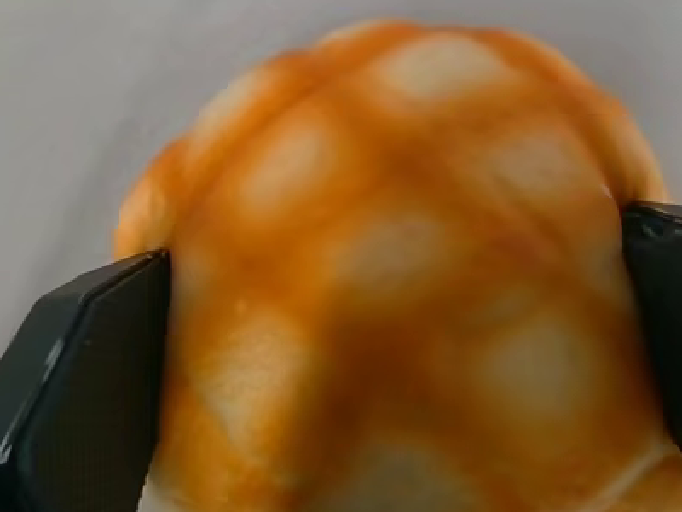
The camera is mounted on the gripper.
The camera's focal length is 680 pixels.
Q1. At what distance from the camera does the orange snack seen at (x=415, y=301) appear?
A1. 7.7 cm

Q2. How far is the point at (x=554, y=113) from where the picture was taken?
A2. 8.7 cm

Q3. The point at (x=369, y=261) is how far from the camera?
A3. 7.7 cm

Q4. Please compare the point at (x=79, y=118) and the point at (x=295, y=190) and say which is nearer to the camera.
A4. The point at (x=295, y=190)

Q5. the depth at the point at (x=353, y=70)?
A5. 8.8 cm

Q6. If I'm looking through this camera, how far away is the point at (x=597, y=224)?
A6. 8.5 cm

Q7. How far is the point at (x=295, y=190) away from the point at (x=79, y=118)?
A7. 7.5 cm

Q8. Give me the range from the camera to the point at (x=188, y=287).
A8. 8.9 cm

